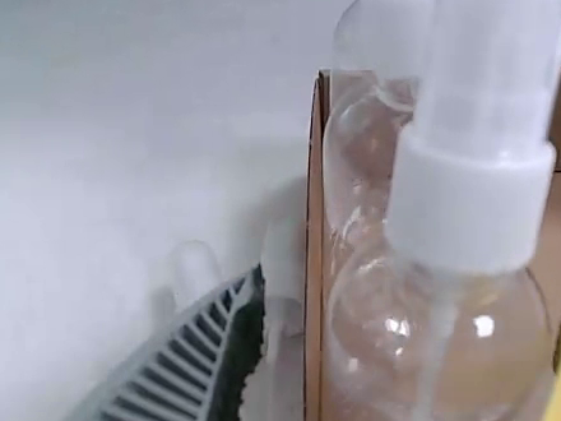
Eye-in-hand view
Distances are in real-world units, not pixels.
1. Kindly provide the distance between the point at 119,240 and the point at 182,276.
42mm
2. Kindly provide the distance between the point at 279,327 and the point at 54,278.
103mm
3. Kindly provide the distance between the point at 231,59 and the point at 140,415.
330mm
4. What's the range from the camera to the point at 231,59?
393mm
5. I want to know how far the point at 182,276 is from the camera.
250mm
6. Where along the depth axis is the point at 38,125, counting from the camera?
348mm
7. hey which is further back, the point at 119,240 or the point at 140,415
the point at 119,240
